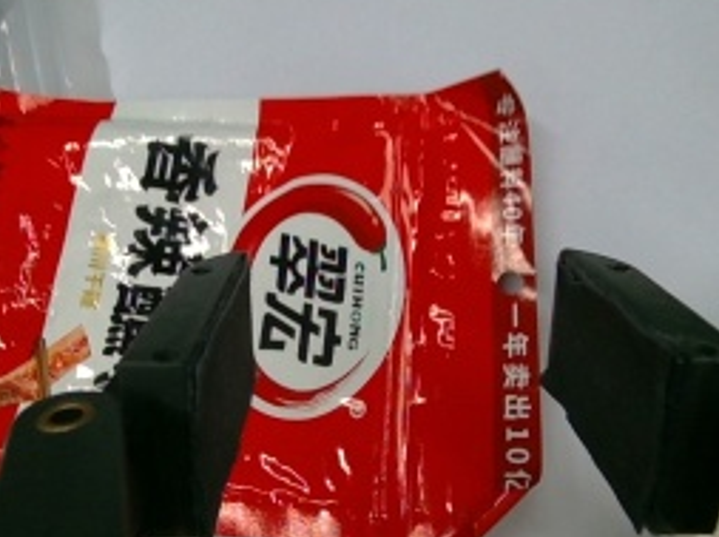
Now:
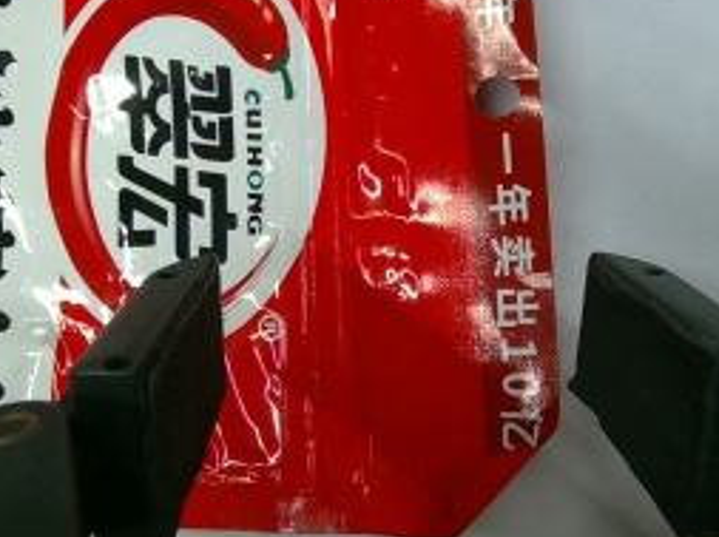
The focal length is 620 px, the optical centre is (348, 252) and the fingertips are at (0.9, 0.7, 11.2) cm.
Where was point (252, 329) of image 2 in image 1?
[345, 410]
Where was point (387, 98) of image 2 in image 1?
[444, 277]
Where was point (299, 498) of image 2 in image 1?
[359, 522]
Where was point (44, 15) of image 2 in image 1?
[232, 203]
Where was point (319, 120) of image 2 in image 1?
[401, 285]
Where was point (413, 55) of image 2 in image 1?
[462, 255]
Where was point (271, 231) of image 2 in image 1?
[363, 349]
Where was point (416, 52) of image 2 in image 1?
[464, 253]
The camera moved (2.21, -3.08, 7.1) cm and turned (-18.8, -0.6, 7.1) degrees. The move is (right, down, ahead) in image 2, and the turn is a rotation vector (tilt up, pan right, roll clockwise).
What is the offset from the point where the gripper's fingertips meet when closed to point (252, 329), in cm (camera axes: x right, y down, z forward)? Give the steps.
Same point in image 1: (345, 410)
Lens distortion: small
Without the rotation = (345, 410) rotated by (18.8, 0.6, -7.1) degrees = (358, 202)
Parallax in y = 202 - 329 = -127 px
Pixels from centre = 202 - 252 = -50 px
Depth = (focal length * move down - pixels from centre * move ahead) / parallax = (620 * (-3.08) - (-50) * 7.1) / (-127) = (-1909.6 - (-355)) / (-127) = -1554.6 / (-127) = 12.2 cm
Right of the camera = (x - centre x) * depth / focal length = (252 - 348) * 12.2 / 620 = -1.9 cm
Down from the camera = (y - centre y) * depth / focal length = (329 - 252) * 12.2 / 620 = 1.5 cm
From the fingertips = (right, down, depth) - fingertips = (-1.9, 1.5, 12.2) - (0.9, 0.7, 11.2) = (-2.8, 0.8, 1.0) cm
Between the fingers? maybe
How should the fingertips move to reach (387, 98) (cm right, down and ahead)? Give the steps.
Same point in image 1: (444, 277)
Lens distortion: small
Without the rotation = (444, 277) rotated by (18.8, 0.6, -7.1) degrees = (445, 55)
Parallax in x = 445 - 387 = 58 px
Pixels from centre = 445 - 348 = 97 px
Depth = (focal length * move right - pixels from centre * move ahead) / parallax = (620 * 2.21 - 97 * 7.1) / 58 = (1370.2 - 688.7) / 58 = 681.5 / 58 = 11.8 cm
Right of the camera = (x - centre x) * depth / focal length = (387 - 348) * 11.8 / 620 = 0.7 cm
Down from the camera = (y - centre y) * depth / focal length = (98 - 252) * 11.8 / 620 = -2.9 cm
From the fingertips = (right, down, depth) - fingertips = (0.7, -2.9, 11.8) - (0.9, 0.7, 11.2) = (-0.2, -3.6, 0.6) cm
Between the fingers? no
